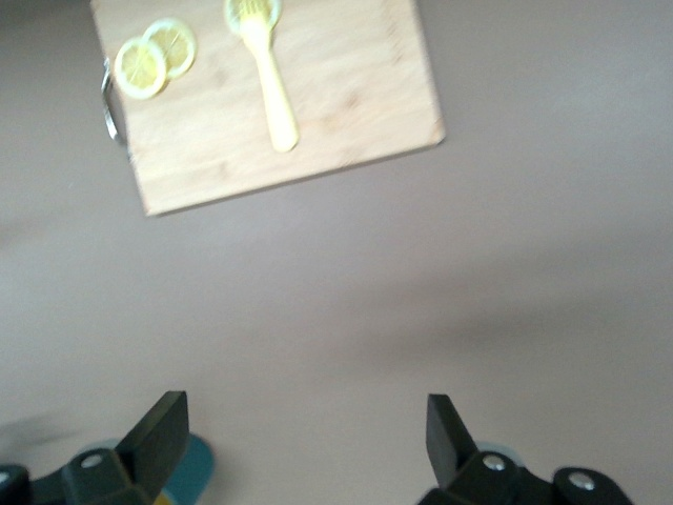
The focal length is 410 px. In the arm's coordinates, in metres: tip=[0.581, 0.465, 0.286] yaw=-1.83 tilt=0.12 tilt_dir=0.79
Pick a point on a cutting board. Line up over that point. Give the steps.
Cutting board: pixel (351, 57)
Spot straight below the gripper: (355, 292)
Gap right in the image ≈ 0.001 m
Gap up in the image ≈ 0.254 m
Image right, in the arm's axes = (cos(yaw), sin(yaw)) = (cos(-1.83), sin(-1.83)) = (-0.256, -0.967)
Image up, in the arm's axes = (-sin(yaw), cos(yaw)) = (0.967, -0.256)
Move = gap right × image right + gap up × image up = 0.001 × (-0.256, -0.967) + 0.254 × (0.967, -0.256) = (0.245, -0.066) m
Goal = tip + move = (0.581, 0.465) + (0.245, -0.066) = (0.826, 0.399) m
Distance to move = √(0.245² + (-0.066)²) = 0.254 m
Lined up already (within 0.02 m)? 0.254 ≥ 0.02, so no
